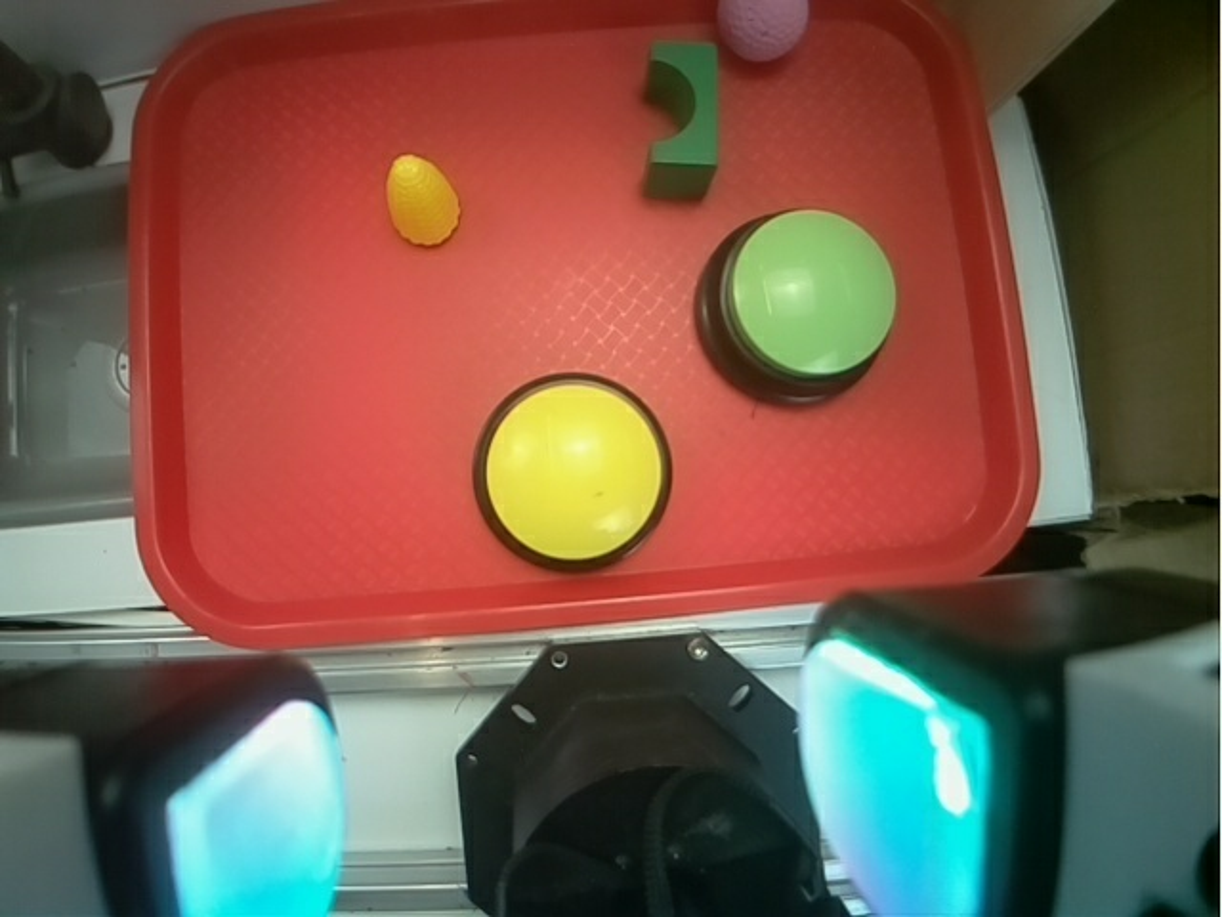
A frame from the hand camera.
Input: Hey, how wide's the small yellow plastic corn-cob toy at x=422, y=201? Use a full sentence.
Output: The span of the small yellow plastic corn-cob toy at x=422, y=201 from edge to edge is 1.2 inches.
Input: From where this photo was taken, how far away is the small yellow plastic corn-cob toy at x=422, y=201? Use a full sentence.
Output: The small yellow plastic corn-cob toy at x=422, y=201 lies at roughly 10.5 inches from the camera.
